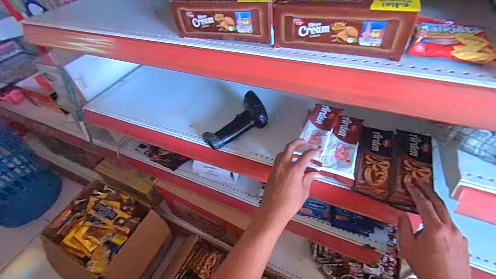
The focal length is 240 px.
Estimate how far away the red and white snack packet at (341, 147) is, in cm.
48.2
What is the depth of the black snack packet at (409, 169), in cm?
43.4
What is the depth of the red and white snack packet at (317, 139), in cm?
48.5
